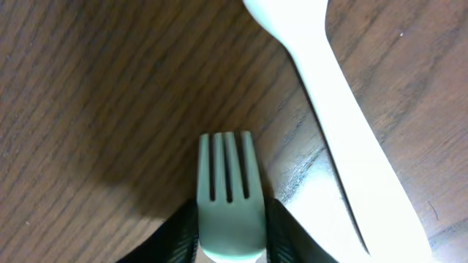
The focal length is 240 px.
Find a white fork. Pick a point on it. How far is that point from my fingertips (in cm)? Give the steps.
Where the fingertips would meet: at (231, 217), depth ≈ 9.5 cm
White fork: at (231, 221), depth ≈ 8.4 cm
Ahead = object depth − fingertip depth = 8.4 − 9.5 = -1.1 cm
Right of the fingertips ≈ 0.0 cm
Down from the fingertips ≈ -0.3 cm
Total distance = √(ahead² + right² + down²) = √((-1.1)² + 0.0² + (-0.3)²) = 1.1 cm
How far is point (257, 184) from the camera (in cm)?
8.6
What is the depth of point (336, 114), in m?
0.083
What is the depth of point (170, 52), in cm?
8.1
